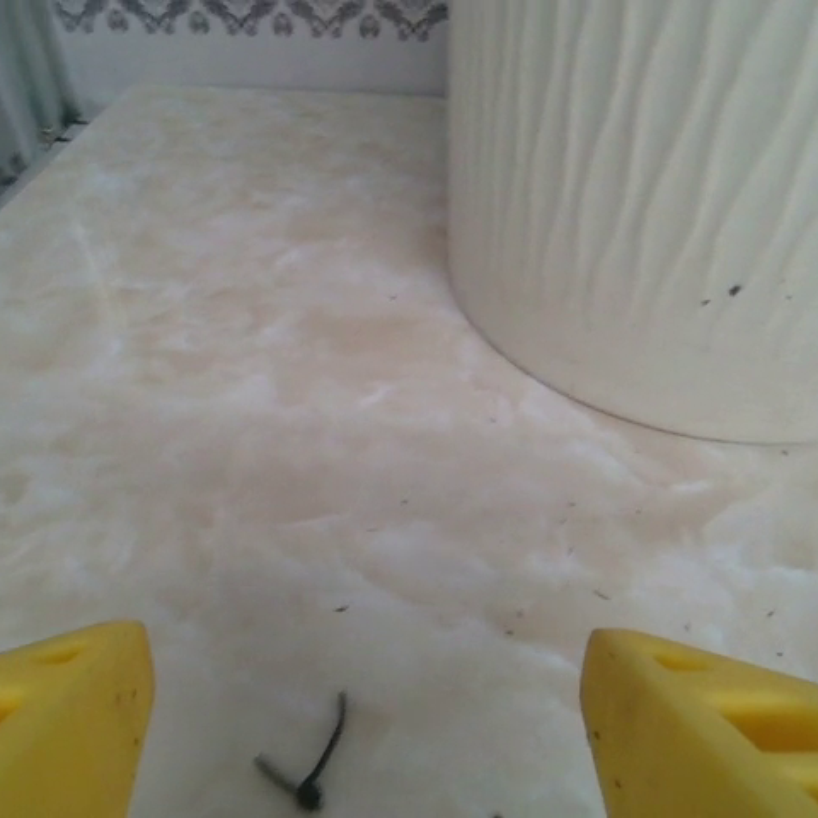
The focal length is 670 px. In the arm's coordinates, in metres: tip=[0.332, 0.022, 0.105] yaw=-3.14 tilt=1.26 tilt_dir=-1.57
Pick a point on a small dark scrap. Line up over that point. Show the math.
Small dark scrap: pixel (314, 771)
Where the gripper would land: below the image
Gap right in the image ≈ -0.012 m
Gap up in the image ≈ 0.015 m
Image right, in the arm's axes = (cos(yaw), sin(yaw)) = (cos(-3.14), sin(-3.14)) = (-1.000, -0.002)
Image up, in the arm's axes = (-sin(yaw), cos(yaw)) = (0.002, -1.000)
Move = gap right * image right + gap up * image up = -0.012 * (-1.000, -0.002) + 0.015 * (0.002, -1.000) = (0.012, -0.015) m
New position = tip + move = (0.332, 0.022) + (0.012, -0.015) = (0.344, 0.007) m
Distance to move = sqrt(0.012^2 + (-0.015)^2) = 0.019 m
Lined up before moving (within 0.02 m)? 0.019 < 0.02, so yes
